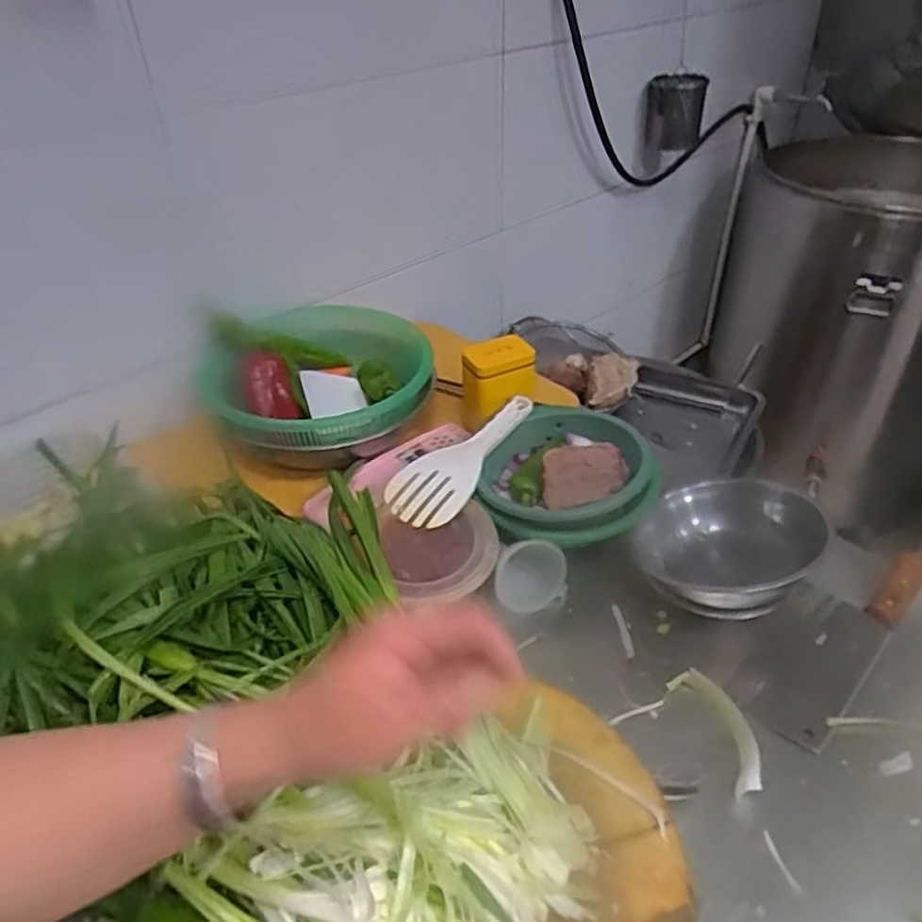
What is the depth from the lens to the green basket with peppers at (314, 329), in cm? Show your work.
Edge pixels: (196, 379), (435, 379)
Real span across the view ≈ 33.0 cm
Span in the image = 435 − 196 = 239 px
Focal length ≈ 690 px
Depth = focal length × real span ÷ span in the image = 690 × 33.0 ÷ 239 = 95.3 cm
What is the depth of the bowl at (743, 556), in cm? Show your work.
Edge pixels: (632, 541), (830, 541)
Real span across the view ≈ 21.7 cm
Span in the image = 830 − 632 = 198 px
Depth = focal length × real span ÷ span in the image = 690 × 21.7 ÷ 198 = 75.6 cm
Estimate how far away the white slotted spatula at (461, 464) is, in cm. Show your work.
Edge pixels: (383, 500), (533, 405)
Real span across the view ≈ 21.6 cm
Span in the image = √((533 − 383)² + (500 − 405)²) = 178 px
Depth = focal length × real span ÷ span in the image = 690 × 21.6 ÷ 178 = 83.7 cm
